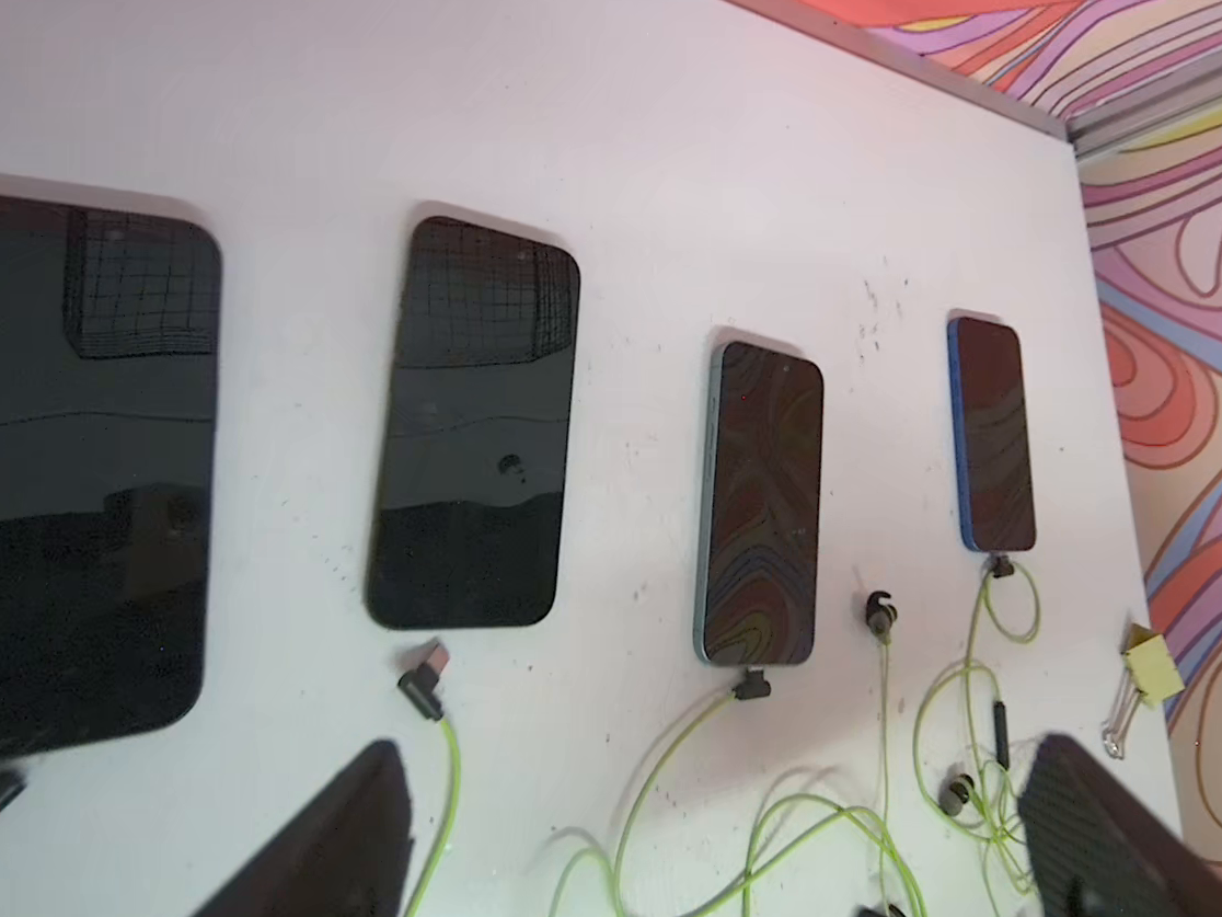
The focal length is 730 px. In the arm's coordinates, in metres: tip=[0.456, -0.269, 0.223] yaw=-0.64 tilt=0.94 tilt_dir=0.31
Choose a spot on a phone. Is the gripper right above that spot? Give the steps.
Phone: at (49, 472)
Spot straight below the gripper: (339, 649)
Error right in the picture: about -0.084 m
Error up in the picture: about 0.051 m
Picture right, in the arm's axes = (cos(yaw), sin(yaw)) = (cos(-0.64), sin(-0.64)) = (0.802, -0.597)
Picture up, in the arm's axes = (-sin(yaw), cos(yaw)) = (0.597, 0.802)
Move = error right * picture right + error up * picture up = -0.084 * (0.802, -0.597) + 0.051 * (0.597, 0.802) = (-0.037, 0.091) m
Goal = tip + move = (0.456, -0.269) + (-0.037, 0.091) = (0.419, -0.178) m
Length of the move = sqrt((-0.037)^2 + 0.091^2) = 0.098 m
Lined up (within 0.02 m)? 0.098 >= 0.02, so no
